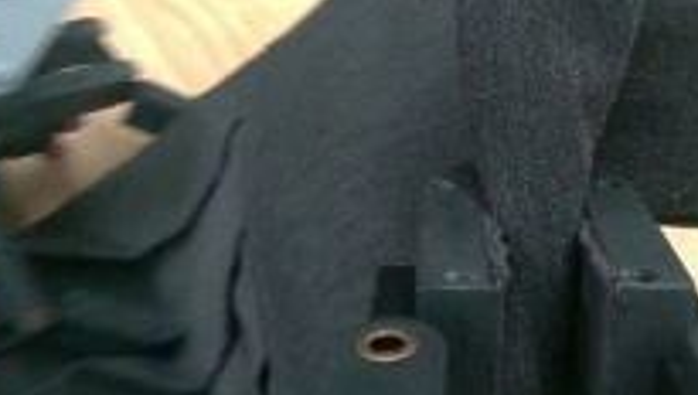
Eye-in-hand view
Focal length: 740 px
depth at the point at (199, 233): 0.297 meters
range the point at (178, 49) to the point at (8, 15): 0.157 meters
the point at (600, 366) to the point at (199, 233) straight line: 0.234 meters
measured depth of the point at (8, 15): 0.231 meters
depth to the point at (22, 287): 0.247 meters
the point at (52, 297) range from camera: 0.255 meters
distance camera to the point at (178, 49): 0.386 meters
the point at (137, 342) or the point at (600, 366) in front: the point at (600, 366)
